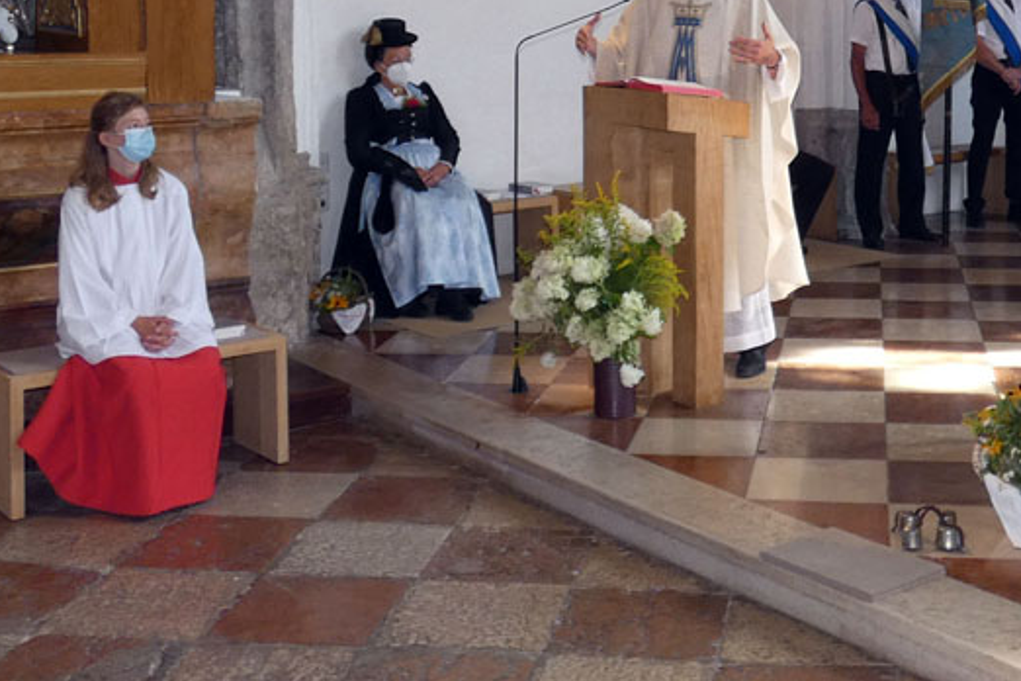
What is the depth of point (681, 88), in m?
5.699
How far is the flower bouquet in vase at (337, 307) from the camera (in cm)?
712.9
